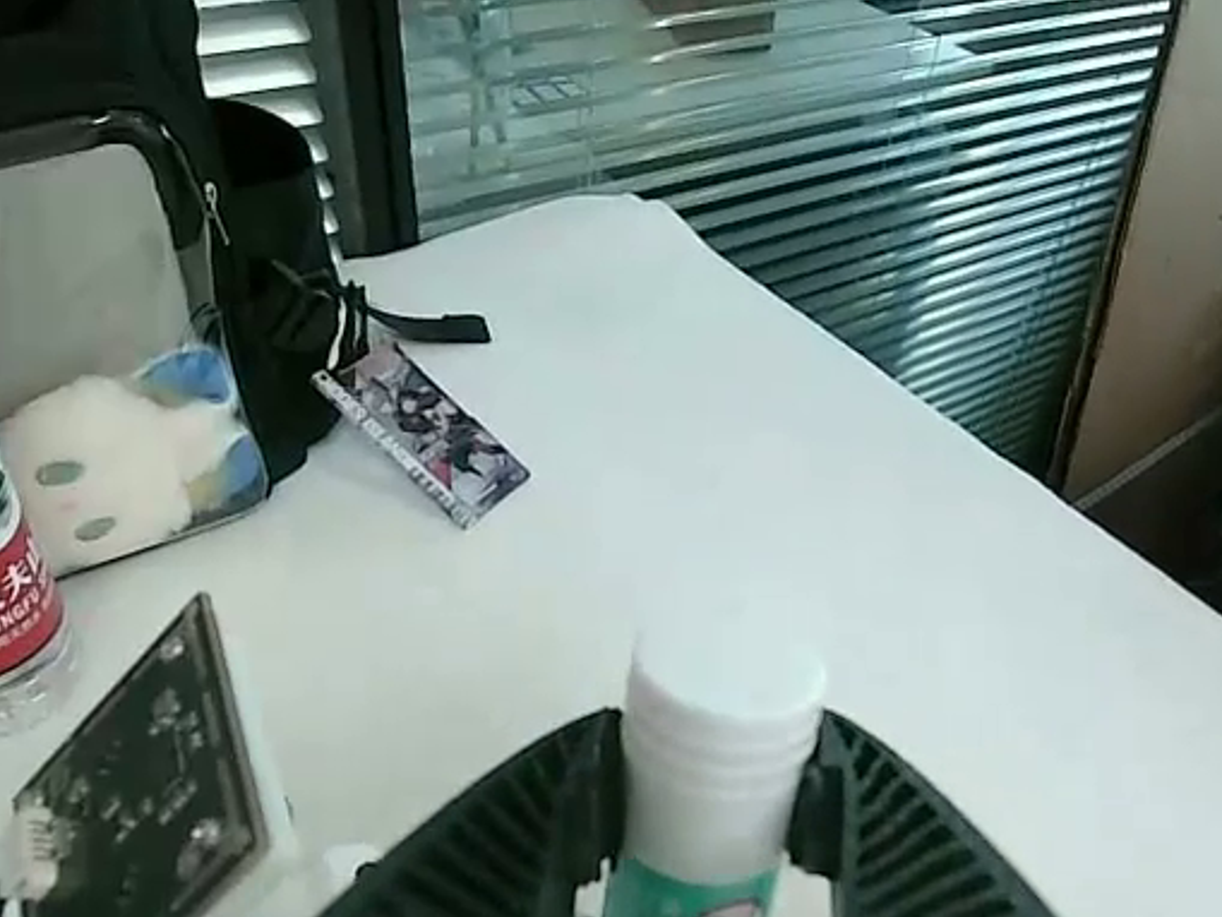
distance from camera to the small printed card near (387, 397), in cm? 51.1cm
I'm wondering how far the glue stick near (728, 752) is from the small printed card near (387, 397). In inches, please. 17.1in
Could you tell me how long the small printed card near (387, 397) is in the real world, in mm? 93mm
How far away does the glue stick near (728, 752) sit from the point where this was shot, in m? 0.122m
